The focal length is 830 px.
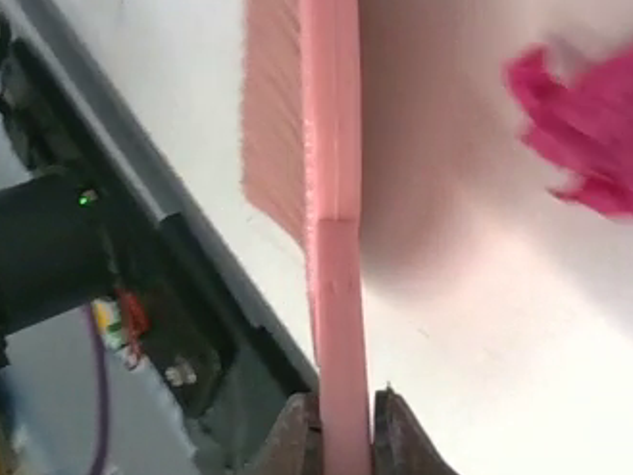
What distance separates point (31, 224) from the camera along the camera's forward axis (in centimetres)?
37.5

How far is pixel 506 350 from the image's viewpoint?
0.214 metres

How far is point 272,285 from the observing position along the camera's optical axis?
0.301 meters

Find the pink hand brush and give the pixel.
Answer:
[304,74]

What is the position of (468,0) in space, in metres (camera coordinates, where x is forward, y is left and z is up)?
(0.189, -0.034, 0.052)

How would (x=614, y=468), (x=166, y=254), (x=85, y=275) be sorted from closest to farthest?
(x=614, y=468) → (x=166, y=254) → (x=85, y=275)

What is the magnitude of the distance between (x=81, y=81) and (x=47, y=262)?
80 millimetres

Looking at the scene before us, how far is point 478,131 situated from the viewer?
0.199m

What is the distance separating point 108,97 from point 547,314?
0.233 meters

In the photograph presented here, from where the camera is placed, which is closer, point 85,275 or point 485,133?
point 485,133

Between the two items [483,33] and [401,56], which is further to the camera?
[401,56]

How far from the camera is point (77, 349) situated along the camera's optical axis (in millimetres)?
524

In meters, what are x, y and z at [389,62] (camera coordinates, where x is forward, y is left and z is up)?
(0.216, -0.019, 0.044)

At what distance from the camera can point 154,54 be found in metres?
0.314

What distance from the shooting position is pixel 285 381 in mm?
327

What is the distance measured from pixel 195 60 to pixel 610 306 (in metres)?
0.170

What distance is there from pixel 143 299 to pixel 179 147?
9.2 centimetres

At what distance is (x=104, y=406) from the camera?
473 millimetres
